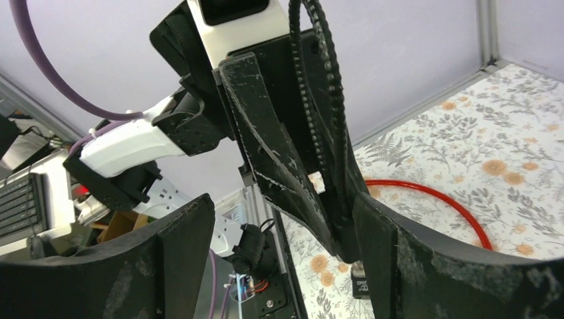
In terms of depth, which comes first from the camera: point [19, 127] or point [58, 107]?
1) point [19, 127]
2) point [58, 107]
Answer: 2
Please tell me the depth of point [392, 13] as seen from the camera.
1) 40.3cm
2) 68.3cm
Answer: 2
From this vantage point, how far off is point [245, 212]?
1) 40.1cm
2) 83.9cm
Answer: 2
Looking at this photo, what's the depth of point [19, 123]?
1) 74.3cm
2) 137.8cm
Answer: 1
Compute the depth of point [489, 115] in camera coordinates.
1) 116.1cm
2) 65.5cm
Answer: 2
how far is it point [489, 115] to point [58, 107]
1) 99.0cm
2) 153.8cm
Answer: 1
